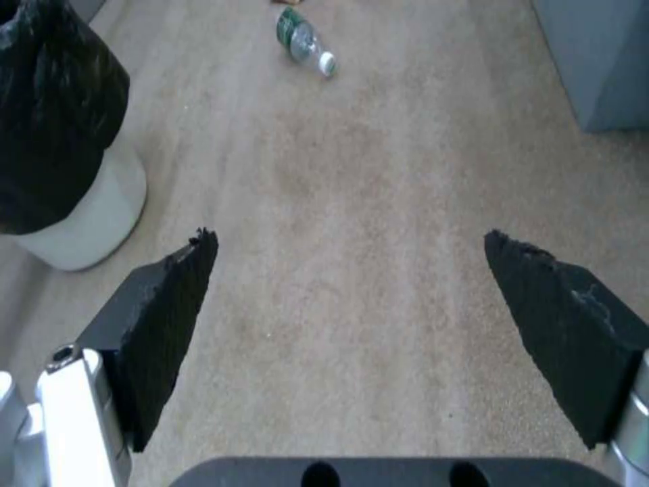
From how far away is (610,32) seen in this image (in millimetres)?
412

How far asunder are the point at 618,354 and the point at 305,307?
39.9 centimetres

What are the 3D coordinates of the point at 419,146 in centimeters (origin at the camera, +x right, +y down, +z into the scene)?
(15.6, -12.3, 54.1)

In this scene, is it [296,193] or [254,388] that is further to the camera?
[296,193]

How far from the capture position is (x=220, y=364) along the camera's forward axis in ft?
1.465

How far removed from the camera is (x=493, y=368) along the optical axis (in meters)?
0.376

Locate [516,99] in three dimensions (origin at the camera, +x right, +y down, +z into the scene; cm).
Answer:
(31.7, -18.2, 54.1)

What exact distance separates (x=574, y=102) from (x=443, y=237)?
0.893 feet

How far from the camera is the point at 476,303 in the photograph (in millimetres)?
411

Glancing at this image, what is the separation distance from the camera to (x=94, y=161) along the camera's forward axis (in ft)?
1.616

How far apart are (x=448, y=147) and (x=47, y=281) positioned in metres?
0.714

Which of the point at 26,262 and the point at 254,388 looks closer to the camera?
the point at 254,388

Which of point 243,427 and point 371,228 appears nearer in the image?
point 243,427

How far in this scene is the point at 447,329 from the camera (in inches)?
15.92

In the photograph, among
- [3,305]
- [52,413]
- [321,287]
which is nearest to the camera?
[52,413]

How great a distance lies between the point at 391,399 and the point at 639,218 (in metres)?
0.360

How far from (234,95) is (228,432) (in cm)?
52.4

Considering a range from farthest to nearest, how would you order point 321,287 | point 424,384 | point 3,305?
1. point 3,305
2. point 321,287
3. point 424,384

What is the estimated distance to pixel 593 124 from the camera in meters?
0.470

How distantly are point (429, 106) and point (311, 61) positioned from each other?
0.864 feet

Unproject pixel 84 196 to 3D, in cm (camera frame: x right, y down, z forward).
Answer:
(-36.2, -5.6, 49.2)

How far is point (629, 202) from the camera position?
425mm

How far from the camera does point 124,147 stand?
1.820 feet
